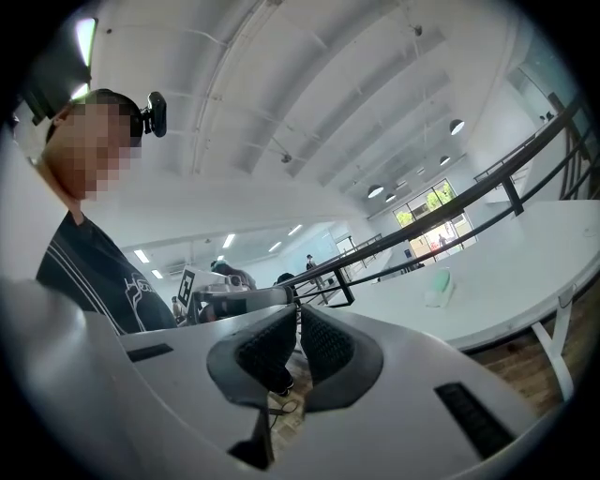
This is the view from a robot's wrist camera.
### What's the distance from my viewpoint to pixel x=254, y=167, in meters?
2.953 m or so.

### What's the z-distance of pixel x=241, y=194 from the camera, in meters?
It's 2.972 m away.

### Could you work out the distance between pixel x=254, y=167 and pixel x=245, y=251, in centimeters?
Around 438.4 cm, point to point.

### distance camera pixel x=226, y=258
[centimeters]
605.1 cm.

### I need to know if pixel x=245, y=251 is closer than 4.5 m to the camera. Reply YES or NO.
NO

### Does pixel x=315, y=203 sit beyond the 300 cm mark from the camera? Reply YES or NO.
YES

